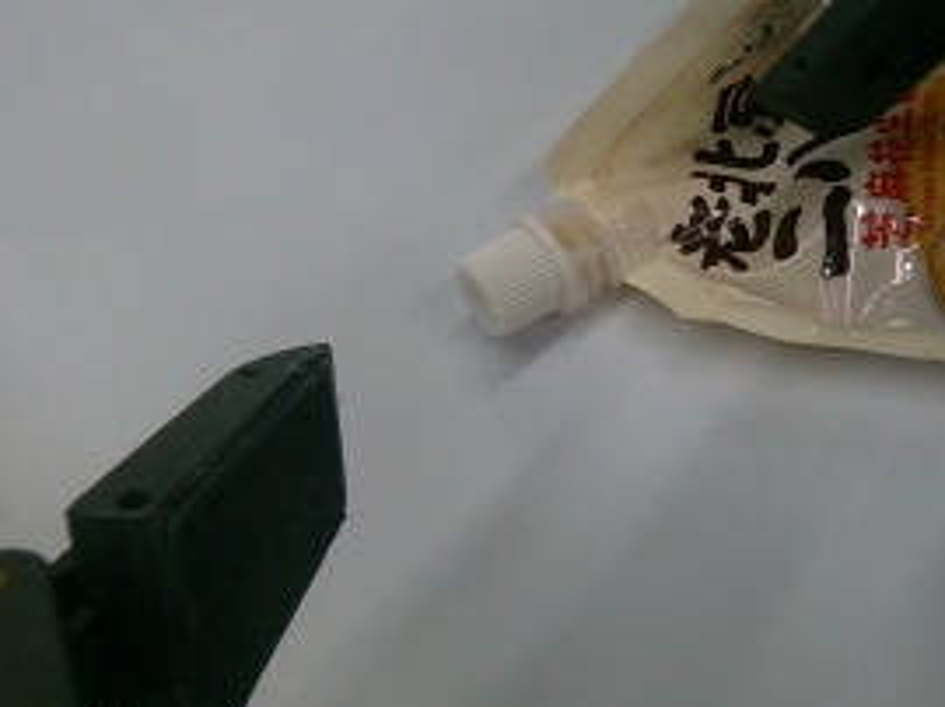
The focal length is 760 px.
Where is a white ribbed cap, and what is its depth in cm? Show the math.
Location: (516, 274)
Opposite edges: (467, 304), (564, 255)
Span in pixels = sqrt((564 - 467)^2 + (304 - 255)^2) = 109 px
Actual span ≈ 2.1 cm
Depth = focal length * actual span / span in pixels = 760 * 2.1 / 109 = 14.6 cm
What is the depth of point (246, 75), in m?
0.20
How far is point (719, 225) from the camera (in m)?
0.15
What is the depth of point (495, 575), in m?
0.13
